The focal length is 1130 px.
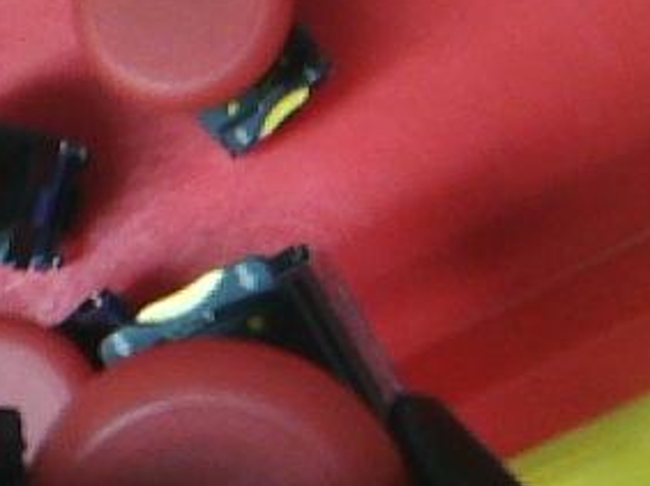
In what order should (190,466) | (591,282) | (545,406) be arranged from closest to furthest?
(190,466), (545,406), (591,282)

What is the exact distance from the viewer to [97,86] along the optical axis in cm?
26.3

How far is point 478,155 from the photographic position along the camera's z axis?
0.258 m

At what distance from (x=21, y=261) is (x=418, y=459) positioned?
14.8 centimetres

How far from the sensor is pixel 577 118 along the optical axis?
0.257 metres

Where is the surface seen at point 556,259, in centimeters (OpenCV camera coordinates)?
(5.0, 0.3, 25.6)

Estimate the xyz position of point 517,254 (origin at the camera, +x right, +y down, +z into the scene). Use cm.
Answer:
(4.2, 0.2, 25.6)

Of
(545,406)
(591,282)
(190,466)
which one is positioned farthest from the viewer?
(591,282)

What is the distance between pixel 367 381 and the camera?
121 millimetres

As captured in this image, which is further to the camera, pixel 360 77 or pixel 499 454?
pixel 360 77

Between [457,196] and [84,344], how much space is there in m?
0.090

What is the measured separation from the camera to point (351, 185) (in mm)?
259

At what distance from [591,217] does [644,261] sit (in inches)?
0.61

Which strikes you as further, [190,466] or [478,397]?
[478,397]

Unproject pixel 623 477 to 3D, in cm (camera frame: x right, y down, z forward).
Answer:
(6.3, 5.0, 25.6)

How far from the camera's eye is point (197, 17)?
187 millimetres

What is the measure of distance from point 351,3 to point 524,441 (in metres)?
0.104

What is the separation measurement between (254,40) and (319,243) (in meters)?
0.080

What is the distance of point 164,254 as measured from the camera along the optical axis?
260 mm

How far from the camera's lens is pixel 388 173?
25.8 cm

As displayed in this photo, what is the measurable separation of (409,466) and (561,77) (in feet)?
0.560

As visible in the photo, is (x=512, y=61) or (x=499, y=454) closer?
(x=499, y=454)

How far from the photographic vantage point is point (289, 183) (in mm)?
260
